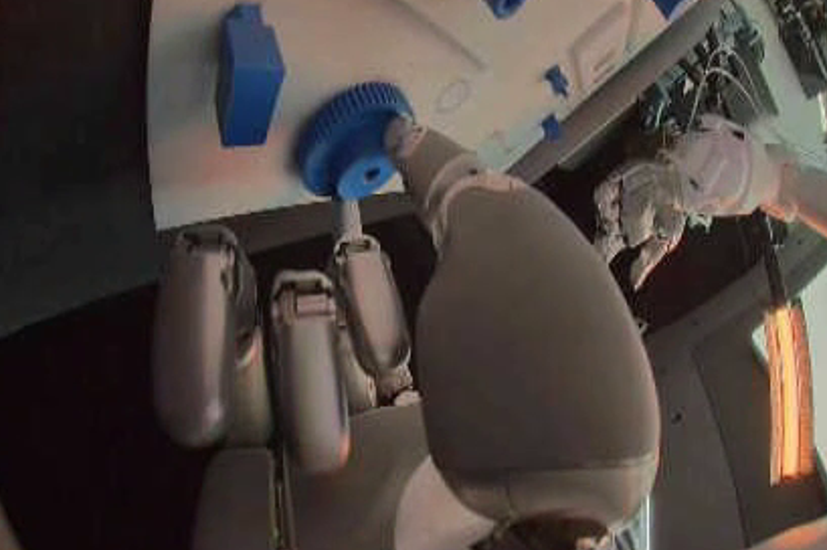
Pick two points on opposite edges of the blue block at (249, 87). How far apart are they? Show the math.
Actual size ≈ 3.1 cm
Opposite edges: (247, 147), (252, 3)
Size in the image = sqrt((252 - 247)^2 + (147 - 3)^2) = 144 px
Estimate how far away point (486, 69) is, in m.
0.140
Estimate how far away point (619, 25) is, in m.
0.151
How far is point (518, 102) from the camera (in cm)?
20.5
